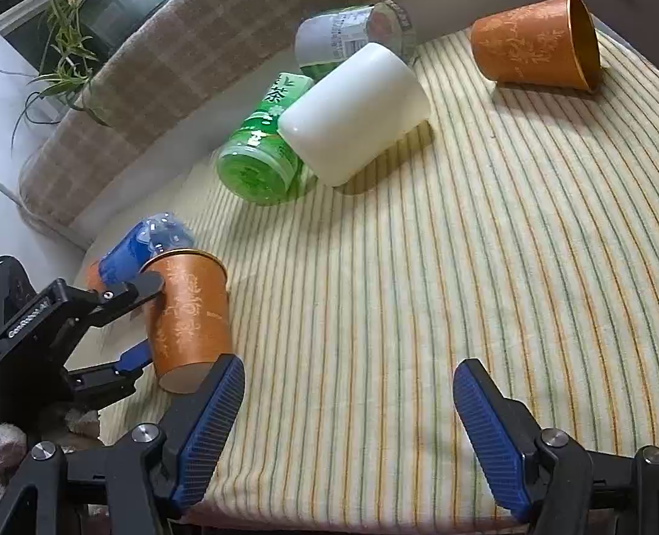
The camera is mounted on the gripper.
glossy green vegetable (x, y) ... no glossy green vegetable in view
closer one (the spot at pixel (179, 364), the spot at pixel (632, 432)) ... the spot at pixel (632, 432)
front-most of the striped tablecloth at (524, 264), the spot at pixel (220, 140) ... the striped tablecloth at (524, 264)
